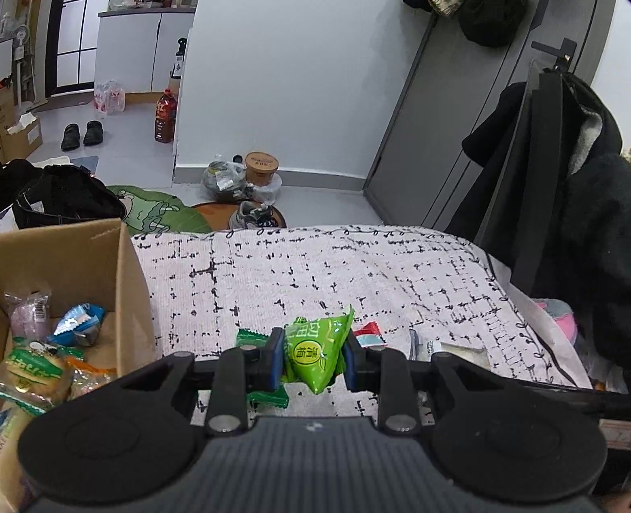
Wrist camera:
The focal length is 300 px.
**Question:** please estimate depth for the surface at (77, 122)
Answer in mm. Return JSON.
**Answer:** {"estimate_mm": 1372}

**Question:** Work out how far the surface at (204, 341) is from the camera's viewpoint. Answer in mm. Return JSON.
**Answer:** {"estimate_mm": 224}

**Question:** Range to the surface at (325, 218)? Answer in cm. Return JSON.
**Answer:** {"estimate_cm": 125.7}

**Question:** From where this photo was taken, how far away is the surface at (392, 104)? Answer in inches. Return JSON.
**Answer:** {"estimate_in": 47.6}

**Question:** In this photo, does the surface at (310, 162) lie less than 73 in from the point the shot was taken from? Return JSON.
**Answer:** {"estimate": true}

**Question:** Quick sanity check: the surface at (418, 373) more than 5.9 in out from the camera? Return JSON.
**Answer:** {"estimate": false}

